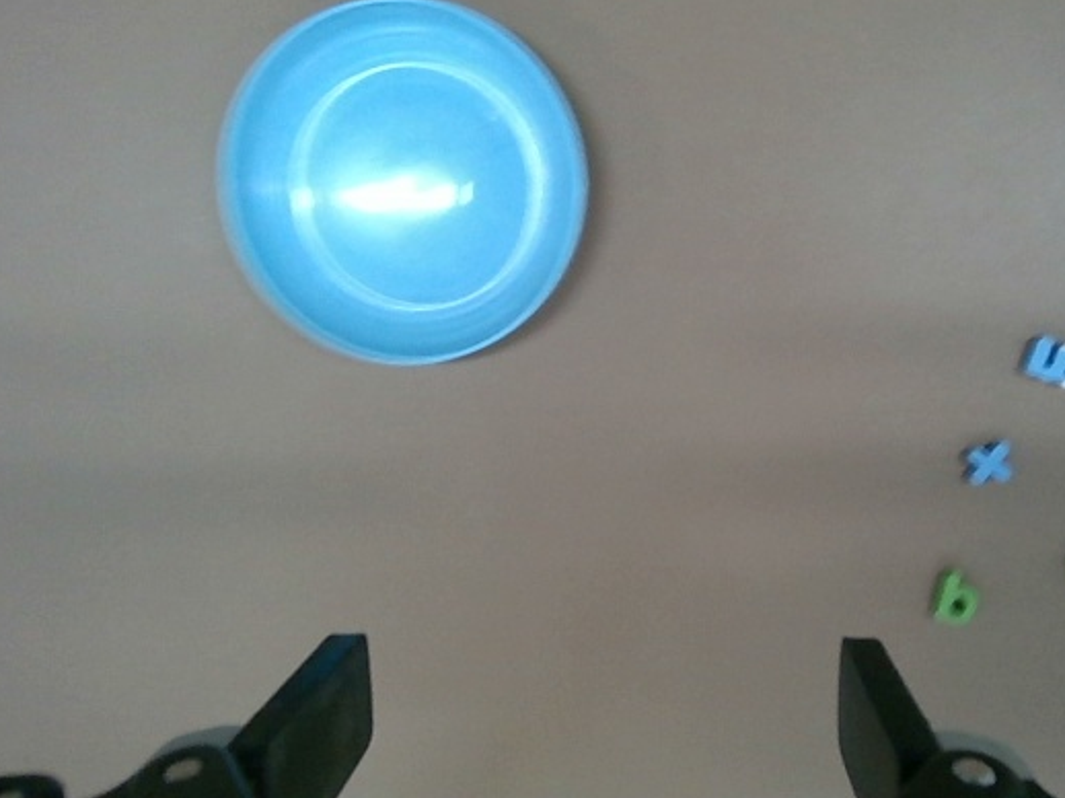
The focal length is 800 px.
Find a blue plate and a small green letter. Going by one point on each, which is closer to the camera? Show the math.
Blue plate: pixel (404, 167), depth ≈ 45.7 cm
Small green letter: pixel (957, 603), depth ≈ 51.5 cm
Depths: 45.7 < 51.5
Closer to the camera: blue plate
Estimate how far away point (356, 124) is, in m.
0.452
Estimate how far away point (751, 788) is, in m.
0.531
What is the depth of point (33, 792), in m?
0.098
